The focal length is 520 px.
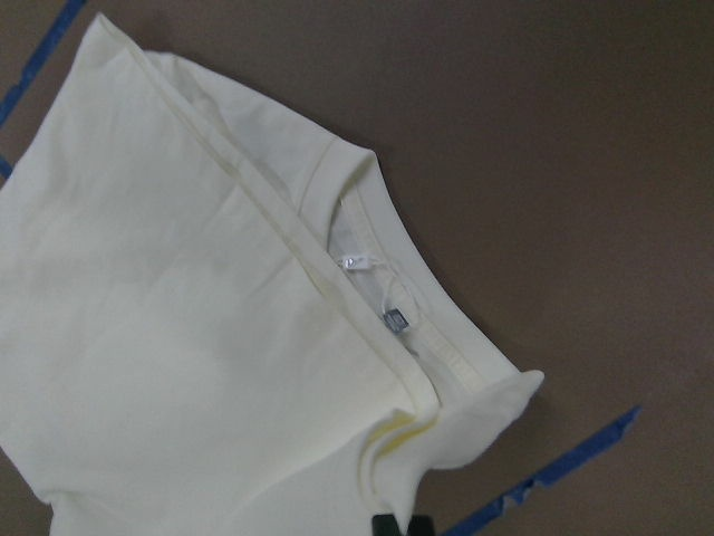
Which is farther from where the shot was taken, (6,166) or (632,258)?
(6,166)

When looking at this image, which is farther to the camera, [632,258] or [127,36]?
[127,36]

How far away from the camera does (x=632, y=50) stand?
248 mm

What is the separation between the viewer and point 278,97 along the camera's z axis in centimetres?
29.5

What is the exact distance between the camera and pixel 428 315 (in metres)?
0.29

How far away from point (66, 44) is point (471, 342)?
1.010 feet

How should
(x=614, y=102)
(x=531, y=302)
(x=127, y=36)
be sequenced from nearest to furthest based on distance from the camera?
(x=614, y=102)
(x=531, y=302)
(x=127, y=36)

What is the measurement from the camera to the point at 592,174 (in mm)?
261

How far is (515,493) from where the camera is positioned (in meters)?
0.30

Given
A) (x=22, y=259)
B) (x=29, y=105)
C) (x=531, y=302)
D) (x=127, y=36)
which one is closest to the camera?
(x=531, y=302)

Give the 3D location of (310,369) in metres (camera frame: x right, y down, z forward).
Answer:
(-0.029, 0.063, 0.317)

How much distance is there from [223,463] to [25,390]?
0.549 feet

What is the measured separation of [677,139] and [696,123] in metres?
0.01

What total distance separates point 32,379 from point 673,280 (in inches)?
16.55

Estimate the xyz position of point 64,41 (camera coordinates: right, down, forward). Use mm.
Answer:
(-185, -141, 322)

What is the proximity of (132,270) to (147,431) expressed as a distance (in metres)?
0.11

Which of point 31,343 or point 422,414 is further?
point 31,343

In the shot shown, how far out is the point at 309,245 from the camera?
11.97 inches

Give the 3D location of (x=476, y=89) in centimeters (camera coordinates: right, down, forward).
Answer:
(6.2, -9.2, 26.9)

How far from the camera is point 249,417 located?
331 millimetres

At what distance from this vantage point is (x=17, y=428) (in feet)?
1.27

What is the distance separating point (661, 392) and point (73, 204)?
36.9cm

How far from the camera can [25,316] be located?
36.9cm
